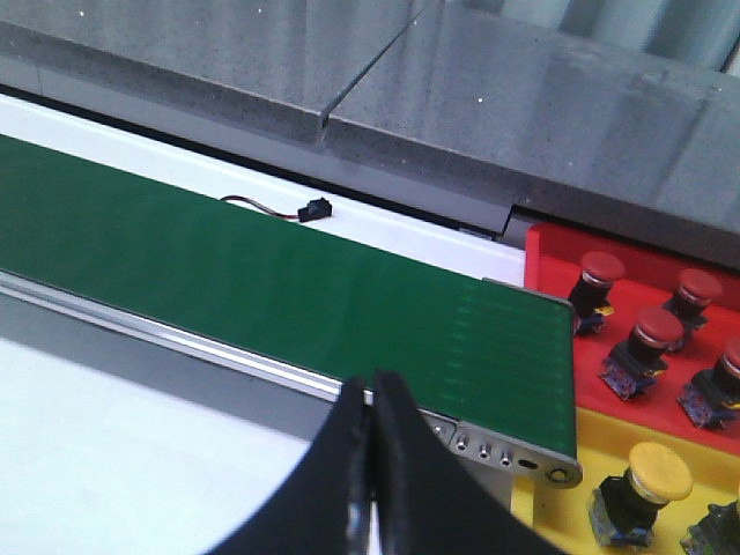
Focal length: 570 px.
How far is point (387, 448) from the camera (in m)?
0.086
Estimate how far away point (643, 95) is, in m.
0.845
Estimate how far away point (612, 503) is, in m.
0.378
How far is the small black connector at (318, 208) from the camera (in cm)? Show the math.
Actual span ≈ 3.7 cm
Edge pixels: (298, 214), (331, 205)
Span in pixels = √((331 - 298)² + (214 - 205)²) = 34 px
Distance = focal length × actual span / span in pixels = 570 × 3.7 / 34 = 62.0 cm
